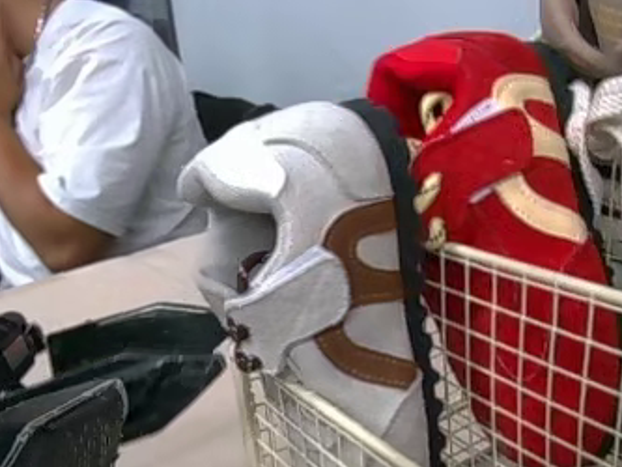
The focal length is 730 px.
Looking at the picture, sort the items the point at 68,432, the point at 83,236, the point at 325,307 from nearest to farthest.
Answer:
1. the point at 68,432
2. the point at 325,307
3. the point at 83,236

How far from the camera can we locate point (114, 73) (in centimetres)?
88.4

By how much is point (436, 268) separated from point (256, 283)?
6.9cm

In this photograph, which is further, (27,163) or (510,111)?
(27,163)

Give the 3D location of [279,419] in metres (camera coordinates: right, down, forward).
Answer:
(-0.012, 0.067, 0.256)

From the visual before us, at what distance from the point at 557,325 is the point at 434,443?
5.6 cm

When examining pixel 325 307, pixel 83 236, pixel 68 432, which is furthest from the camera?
pixel 83 236

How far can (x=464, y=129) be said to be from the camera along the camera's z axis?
24.2cm

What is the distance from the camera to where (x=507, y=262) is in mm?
233

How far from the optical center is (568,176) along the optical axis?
0.243m

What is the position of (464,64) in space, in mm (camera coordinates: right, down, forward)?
(51, -55, 248)

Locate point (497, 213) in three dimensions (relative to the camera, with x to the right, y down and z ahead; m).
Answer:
(0.061, -0.006, 0.241)

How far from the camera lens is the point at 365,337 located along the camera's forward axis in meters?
0.228

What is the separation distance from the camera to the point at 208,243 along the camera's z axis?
252mm

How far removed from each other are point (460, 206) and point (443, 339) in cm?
5.0

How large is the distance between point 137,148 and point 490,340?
708 mm

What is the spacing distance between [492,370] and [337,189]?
86mm

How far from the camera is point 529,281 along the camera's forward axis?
0.229m

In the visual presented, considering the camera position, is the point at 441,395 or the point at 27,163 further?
the point at 27,163

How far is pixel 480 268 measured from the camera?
0.241 meters

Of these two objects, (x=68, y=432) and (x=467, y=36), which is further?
(x=467, y=36)

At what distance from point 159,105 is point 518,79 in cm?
70.8

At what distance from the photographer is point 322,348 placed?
0.226 meters
